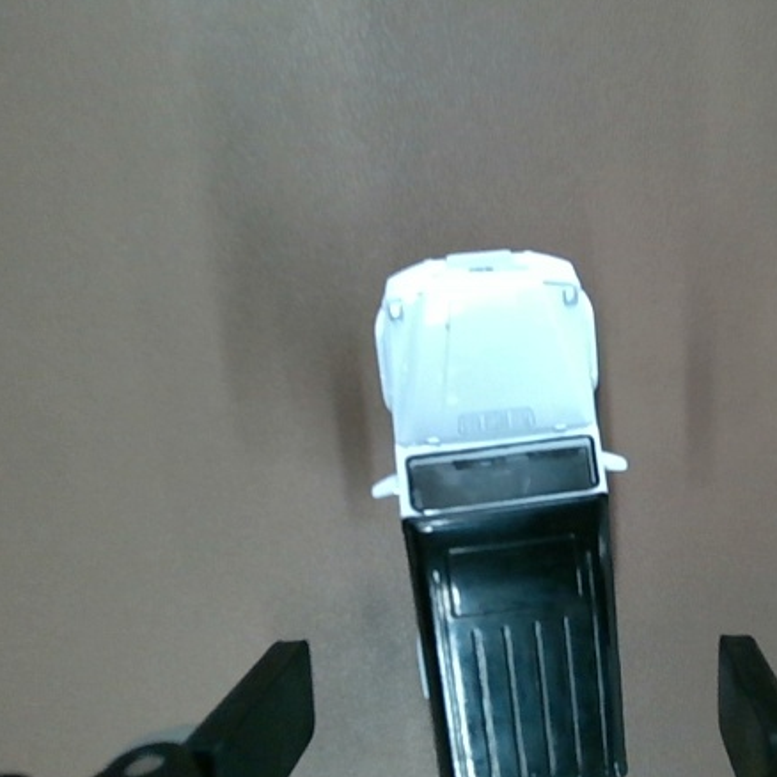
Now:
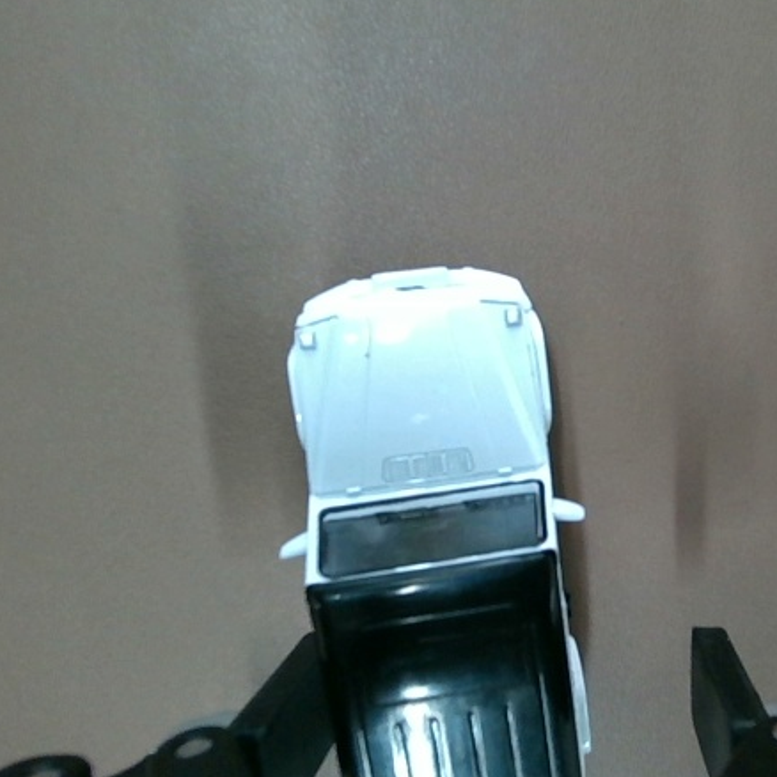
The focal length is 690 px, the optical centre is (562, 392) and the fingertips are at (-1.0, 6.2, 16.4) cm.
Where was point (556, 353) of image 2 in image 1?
[595, 326]
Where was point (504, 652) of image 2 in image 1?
[563, 575]
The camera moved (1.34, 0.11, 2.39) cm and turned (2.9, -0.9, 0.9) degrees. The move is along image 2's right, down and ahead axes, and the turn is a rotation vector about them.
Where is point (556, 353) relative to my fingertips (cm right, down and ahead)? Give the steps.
In image 1: (595, 326)
Lens distortion: small
With the camera's turn undone = (595, 326) rotated by (-2.9, 0.9, -0.9) degrees = (605, 360)
Disparity in x = 605 − 556 = 49 px
Pixels from centre = 605 − 562 = 43 px
Depth = (focal length × move right − pixels from centre × move ahead) / disparity = (690 × 1.34 − 43 × 2.39) / 49 = (924.6 − 102.77) / 49 = 821.83 / 49 = 16.8 cm
Right of the camera = (x − centre x) × depth / focal length = (556 − 562) × 16.8 / 690 = -0.1 cm
Down from the camera = (y − centre y) × depth / focal length = (353 − 392) × 16.8 / 690 = -0.9 cm
Offset = (right, down, depth) − fingertips = (-0.1, -0.9, 16.8) − (-1.0, 6.2, 16.4) = (0.9, -7.1, 0.4) cm
If I closed now, would that point be between the fingertips? no
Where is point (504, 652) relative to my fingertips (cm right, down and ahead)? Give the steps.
In image 1: (563, 575)
Lens distortion: small
With the camera's turn undone = (563, 575) rotated by (-2.9, 0.9, -0.9) degrees = (577, 613)
Disparity in x = 577 − 504 = 73 px
Pixels from centre = 577 − 562 = 15 px
Depth = (focal length × move right − pixels from centre × move ahead) / disparity = (690 × 1.34 − 15 × 2.39) / 73 = (924.6 − 35.85) / 73 = 888.75 / 73 = 12.2 cm
Right of the camera = (x − centre x) × depth / focal length = (504 − 562) × 12.2 / 690 = -1.0 cm
Down from the camera = (y − centre y) × depth / focal length = (652 − 392) × 12.2 / 690 = 4.6 cm
Offset = (right, down, depth) − fingertips = (-1.0, 4.6, 12.2) − (-1.0, 6.2, 16.4) = (0.0, -1.6, -4.2) cm
If I closed now, would that point be between the fingertips? no
